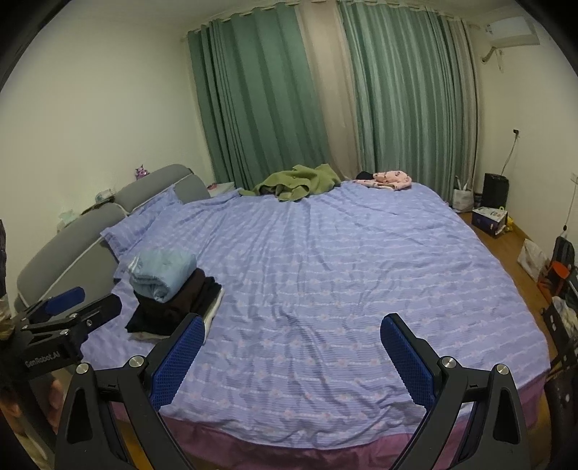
<question>Distance to the point at (383,153) exceeds distance to the crumpled green garment at (299,180) by how much in feet?</question>
<answer>The point at (383,153) is 2.0 ft farther back.</answer>
<question>Let me know the depth of the point at (108,213). (in feet)</question>
<answer>About 3.4 ft from the camera.</answer>
<question>Give the 3D distance separating the pink garment at (391,180) and the crumpled green garment at (299,180). (in feet)</question>
<answer>It comes to 2.3 ft.</answer>
<question>Compared with the point at (173,190), is the point at (275,89) closer to the camera? Return a boolean.</question>
<answer>False</answer>
<question>quick check: the pink garment at (391,180) or the point at (328,123) closer to cam?</question>
<answer>Pretty sure it's the pink garment at (391,180).</answer>
<question>Along the viewing direction, how far away is the point at (177,193) in feet?</question>
<answer>Its depth is about 5.0 ft.</answer>
<question>Could you work out the distance between the point at (328,123) and the point at (293,182) in feet?</question>
<answer>Best guess: 3.5 ft.</answer>
